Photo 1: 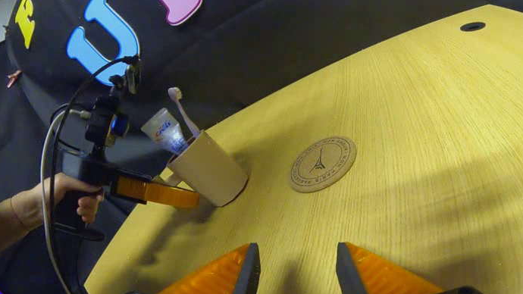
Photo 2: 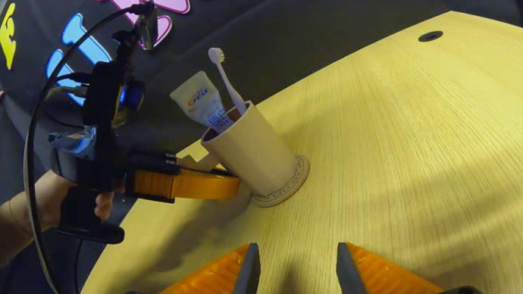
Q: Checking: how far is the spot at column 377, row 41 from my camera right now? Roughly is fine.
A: roughly 469 mm
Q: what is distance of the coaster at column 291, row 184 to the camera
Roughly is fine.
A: roughly 257 mm
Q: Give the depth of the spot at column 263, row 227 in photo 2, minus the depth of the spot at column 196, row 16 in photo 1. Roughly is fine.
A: -257 mm
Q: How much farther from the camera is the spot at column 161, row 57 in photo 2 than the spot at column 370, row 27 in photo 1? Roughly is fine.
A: 126 mm
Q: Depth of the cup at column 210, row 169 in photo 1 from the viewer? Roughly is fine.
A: roughly 301 mm
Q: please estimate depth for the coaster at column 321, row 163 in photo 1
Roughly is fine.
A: roughly 256 mm
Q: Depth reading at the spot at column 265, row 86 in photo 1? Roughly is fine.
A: roughly 626 mm
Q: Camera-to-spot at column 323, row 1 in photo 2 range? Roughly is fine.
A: roughly 426 mm
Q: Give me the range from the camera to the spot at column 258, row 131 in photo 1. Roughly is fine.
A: roughly 472 mm
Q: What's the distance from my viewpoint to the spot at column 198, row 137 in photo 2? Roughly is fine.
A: roughly 766 mm
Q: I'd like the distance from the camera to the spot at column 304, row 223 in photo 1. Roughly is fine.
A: roughly 202 mm
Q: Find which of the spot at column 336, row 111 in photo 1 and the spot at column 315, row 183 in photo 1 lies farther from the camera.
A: the spot at column 336, row 111 in photo 1
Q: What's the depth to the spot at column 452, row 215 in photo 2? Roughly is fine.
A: roughly 113 mm
